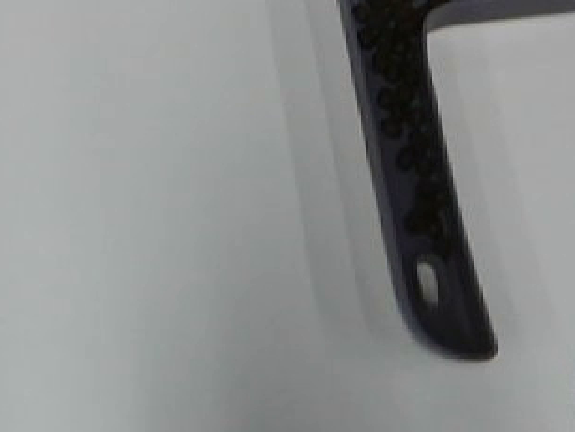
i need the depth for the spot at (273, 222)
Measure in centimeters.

38.1 cm

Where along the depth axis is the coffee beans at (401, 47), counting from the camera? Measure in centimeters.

38.9 cm

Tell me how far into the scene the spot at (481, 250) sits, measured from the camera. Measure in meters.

0.382 m

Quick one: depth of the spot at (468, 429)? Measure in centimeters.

36.8 cm

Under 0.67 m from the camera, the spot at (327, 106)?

yes

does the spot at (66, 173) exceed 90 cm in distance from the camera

no

